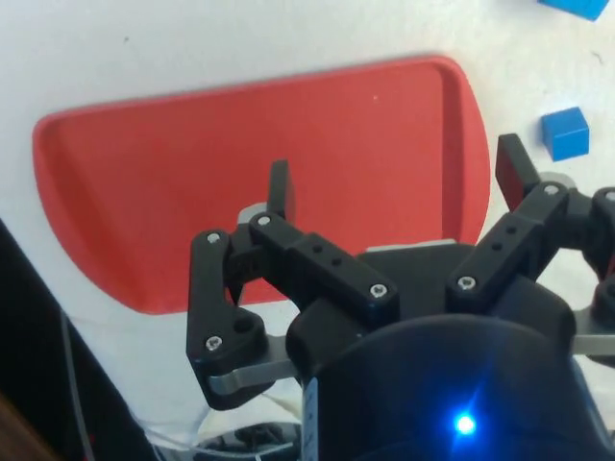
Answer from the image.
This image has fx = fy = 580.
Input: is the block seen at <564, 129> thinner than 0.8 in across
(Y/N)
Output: N
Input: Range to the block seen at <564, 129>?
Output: 0.474 m
